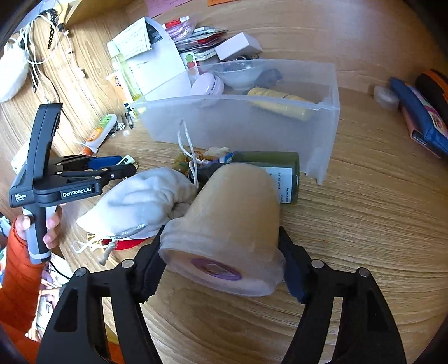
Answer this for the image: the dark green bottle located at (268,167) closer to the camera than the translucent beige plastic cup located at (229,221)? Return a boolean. false
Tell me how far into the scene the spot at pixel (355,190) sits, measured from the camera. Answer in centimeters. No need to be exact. 13 centimeters
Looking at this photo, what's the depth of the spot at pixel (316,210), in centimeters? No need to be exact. 13 centimeters
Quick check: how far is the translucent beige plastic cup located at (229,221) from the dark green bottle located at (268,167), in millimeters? 55 millimeters
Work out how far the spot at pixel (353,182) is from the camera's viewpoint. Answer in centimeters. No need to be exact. 13 centimeters
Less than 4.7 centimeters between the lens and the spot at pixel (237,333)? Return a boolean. false
